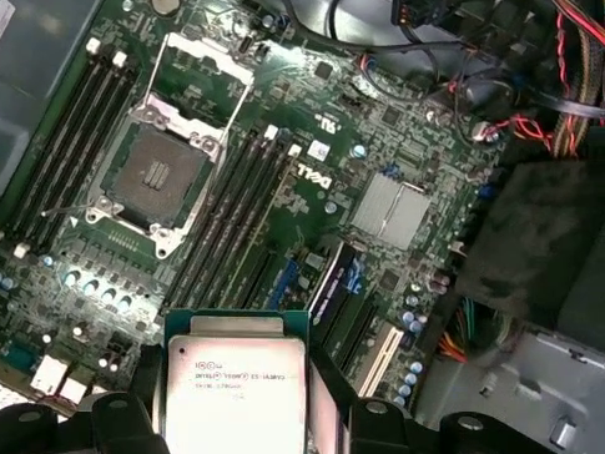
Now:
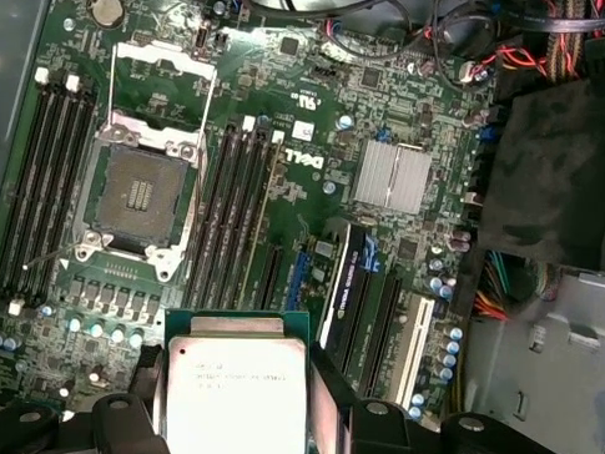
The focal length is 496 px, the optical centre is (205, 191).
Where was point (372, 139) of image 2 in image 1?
[380, 172]
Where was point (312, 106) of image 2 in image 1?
[332, 130]
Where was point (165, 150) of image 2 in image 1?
[189, 139]
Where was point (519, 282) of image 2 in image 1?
[483, 331]
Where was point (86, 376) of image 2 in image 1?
[70, 329]
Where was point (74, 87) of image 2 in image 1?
[119, 63]
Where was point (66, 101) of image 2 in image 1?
[109, 74]
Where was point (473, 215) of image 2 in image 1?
[456, 262]
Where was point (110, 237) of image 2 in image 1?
[120, 207]
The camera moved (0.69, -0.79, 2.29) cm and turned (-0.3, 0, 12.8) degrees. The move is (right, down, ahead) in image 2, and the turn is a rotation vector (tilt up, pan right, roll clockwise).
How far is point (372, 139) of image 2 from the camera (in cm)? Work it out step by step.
Same point in image 1: (380, 172)
Lens distortion: small
Without the rotation = (380, 172) rotated by (0.3, 0, -12.8) degrees = (371, 131)
Shift in y = 131 - 139 = -8 px, too small to triangulate
Depth by eye: about 33.0 cm
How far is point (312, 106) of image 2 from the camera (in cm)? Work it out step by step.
Same point in image 1: (332, 130)
Lens distortion: small
Without the rotation = (332, 130) rotated by (0.3, 0, -12.8) degrees = (315, 101)
Shift in y = 101 - 106 = -5 px, too small to triangulate
Depth by eye: about 33.0 cm
